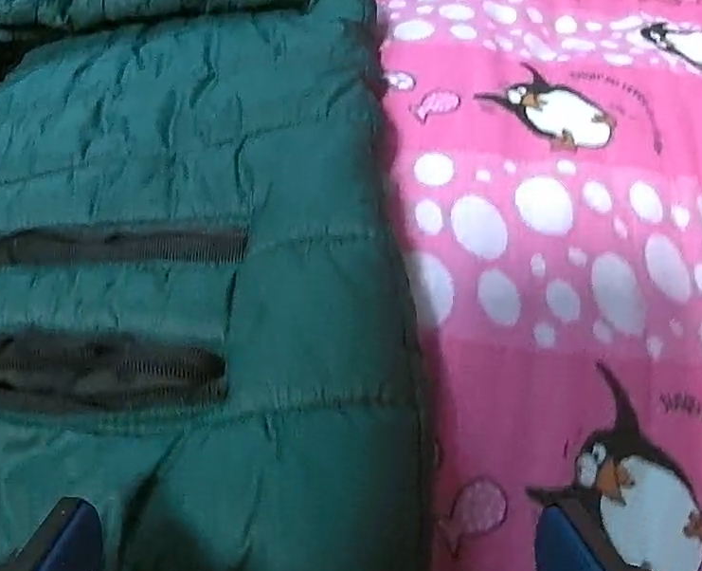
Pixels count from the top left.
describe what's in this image A green quilted jacket with zippers lies on pink fabric printed with cartoon penguins, fish and white spots, with two dark blue gripper tips at the bottom edge.
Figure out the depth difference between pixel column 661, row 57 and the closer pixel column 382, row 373 10.3 centimetres
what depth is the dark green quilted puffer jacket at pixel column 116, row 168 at 18.9 centimetres
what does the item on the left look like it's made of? It looks like padded, quilted synthetic fabric, probably nylon or polyester.
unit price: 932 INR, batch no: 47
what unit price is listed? 932 INR
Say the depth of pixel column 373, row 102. 19.1 centimetres
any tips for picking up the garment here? Pinch a thick fold of the padded fabric and lift slowly, keeping the gripper clear of the zippers.
